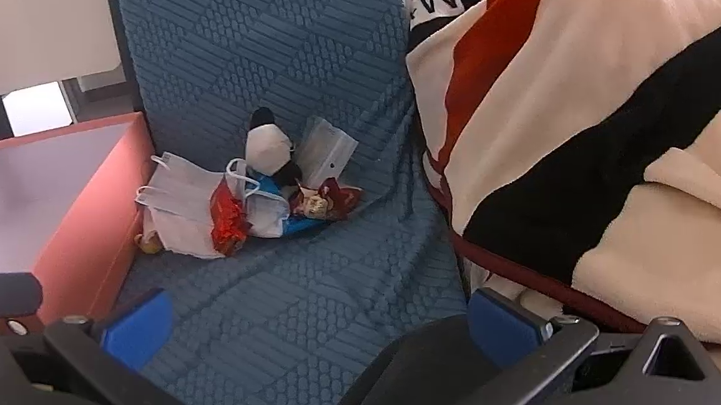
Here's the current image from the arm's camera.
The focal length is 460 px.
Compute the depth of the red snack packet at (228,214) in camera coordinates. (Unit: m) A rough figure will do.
Close to 0.50 m.
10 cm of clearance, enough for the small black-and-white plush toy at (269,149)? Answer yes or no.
yes
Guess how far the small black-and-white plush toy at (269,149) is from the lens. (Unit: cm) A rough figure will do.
It's about 52 cm away.
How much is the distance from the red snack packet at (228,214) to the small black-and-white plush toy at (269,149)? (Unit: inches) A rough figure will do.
3 in
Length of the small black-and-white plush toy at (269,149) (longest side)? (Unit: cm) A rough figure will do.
About 10 cm, I think.
